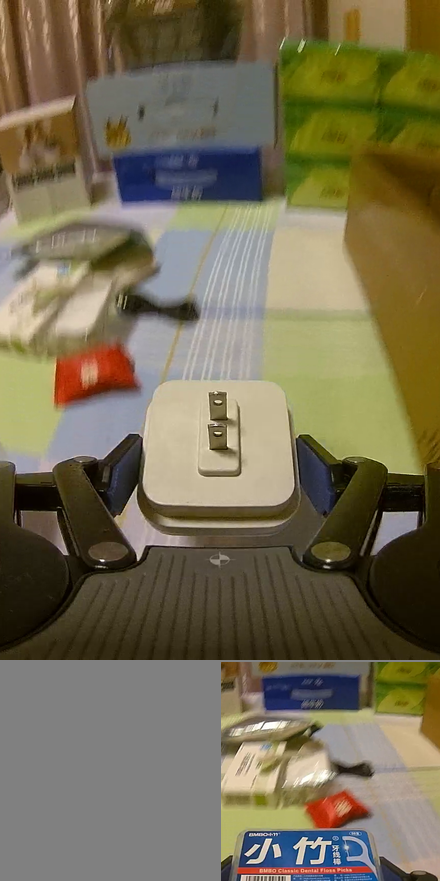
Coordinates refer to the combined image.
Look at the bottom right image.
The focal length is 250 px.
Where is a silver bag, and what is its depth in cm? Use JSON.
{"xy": [269, 728], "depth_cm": 38.6}
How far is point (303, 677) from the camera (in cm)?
51.8
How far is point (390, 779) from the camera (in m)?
0.35
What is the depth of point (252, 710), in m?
0.57
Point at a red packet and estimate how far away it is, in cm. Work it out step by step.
Location: (336, 808)
Edge pixels: (311, 819), (360, 802)
Size in the image = √((360 - 311)² + (819 - 802)²) = 52 px
True size ≈ 6.0 cm
Distance = focal length × true size / size in the image = 250 × 6.0 / 52 = 28.8 cm
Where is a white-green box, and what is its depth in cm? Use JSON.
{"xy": [251, 780], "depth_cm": 30.5}
